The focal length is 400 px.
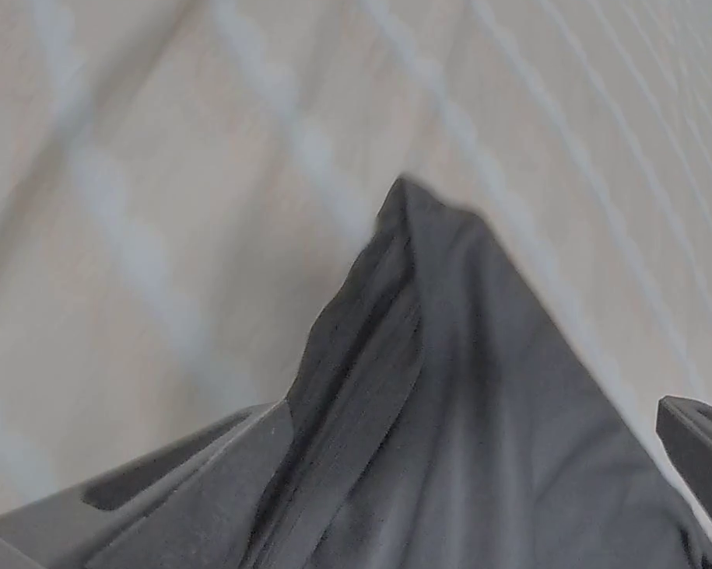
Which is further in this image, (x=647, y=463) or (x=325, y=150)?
(x=647, y=463)

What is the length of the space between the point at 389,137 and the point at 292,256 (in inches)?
2.69

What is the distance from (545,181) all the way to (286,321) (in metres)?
0.16

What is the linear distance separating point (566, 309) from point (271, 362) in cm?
15.2

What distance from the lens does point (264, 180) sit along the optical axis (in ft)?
0.49

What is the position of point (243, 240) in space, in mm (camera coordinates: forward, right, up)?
(147, -41, 15)

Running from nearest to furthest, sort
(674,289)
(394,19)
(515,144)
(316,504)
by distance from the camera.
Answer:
(316,504) < (394,19) < (515,144) < (674,289)

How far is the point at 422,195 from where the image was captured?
0.17 m

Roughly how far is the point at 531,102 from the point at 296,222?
0.526 ft

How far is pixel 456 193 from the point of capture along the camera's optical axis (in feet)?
0.59

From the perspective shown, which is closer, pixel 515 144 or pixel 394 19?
pixel 394 19

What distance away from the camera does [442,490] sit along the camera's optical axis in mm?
158

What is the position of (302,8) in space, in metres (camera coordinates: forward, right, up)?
(0.160, -0.031, 0.123)

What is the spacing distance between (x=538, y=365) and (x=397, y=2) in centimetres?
20.1

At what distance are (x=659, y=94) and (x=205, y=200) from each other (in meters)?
0.39

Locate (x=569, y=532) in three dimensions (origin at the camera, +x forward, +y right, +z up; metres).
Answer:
(0.180, 0.102, -0.136)

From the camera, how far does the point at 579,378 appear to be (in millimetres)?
192

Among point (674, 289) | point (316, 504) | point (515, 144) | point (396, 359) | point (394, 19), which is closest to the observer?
point (316, 504)

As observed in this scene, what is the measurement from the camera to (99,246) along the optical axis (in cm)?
13.0

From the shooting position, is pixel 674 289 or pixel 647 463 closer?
pixel 647 463

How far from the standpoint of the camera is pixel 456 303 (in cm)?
16.9

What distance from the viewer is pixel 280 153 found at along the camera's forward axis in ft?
0.50

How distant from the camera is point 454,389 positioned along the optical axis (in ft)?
0.54
